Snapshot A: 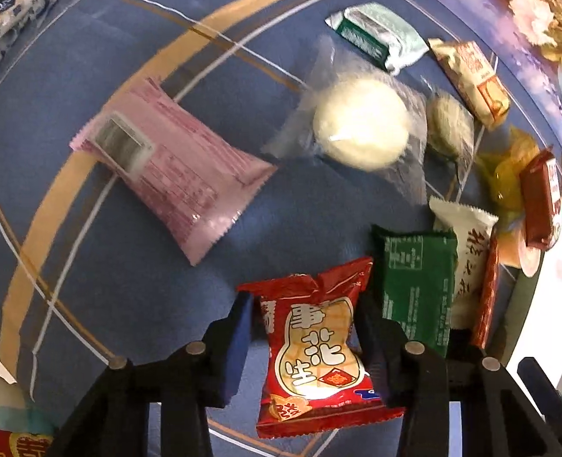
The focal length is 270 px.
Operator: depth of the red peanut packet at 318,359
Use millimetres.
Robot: around 93 mm
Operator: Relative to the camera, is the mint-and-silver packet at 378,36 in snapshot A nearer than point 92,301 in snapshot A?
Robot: no
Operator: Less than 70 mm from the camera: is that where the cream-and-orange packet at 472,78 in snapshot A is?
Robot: no
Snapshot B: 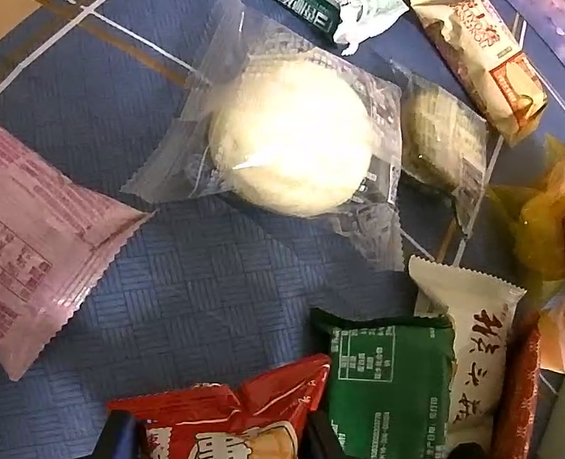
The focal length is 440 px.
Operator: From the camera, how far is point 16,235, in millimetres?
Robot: around 99 mm
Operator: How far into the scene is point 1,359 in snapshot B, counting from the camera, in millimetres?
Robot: around 101 mm
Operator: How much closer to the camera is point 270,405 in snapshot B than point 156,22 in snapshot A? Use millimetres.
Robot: 43 mm
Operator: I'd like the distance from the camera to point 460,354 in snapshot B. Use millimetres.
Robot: around 161 mm
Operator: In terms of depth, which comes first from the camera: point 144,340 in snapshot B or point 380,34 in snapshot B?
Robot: point 144,340 in snapshot B
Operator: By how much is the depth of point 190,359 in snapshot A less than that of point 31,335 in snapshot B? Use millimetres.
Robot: 33 mm
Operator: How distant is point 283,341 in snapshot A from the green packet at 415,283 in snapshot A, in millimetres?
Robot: around 78 mm
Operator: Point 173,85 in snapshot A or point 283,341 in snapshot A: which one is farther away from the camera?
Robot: point 173,85 in snapshot A
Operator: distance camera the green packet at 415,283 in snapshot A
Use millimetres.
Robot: around 128 mm
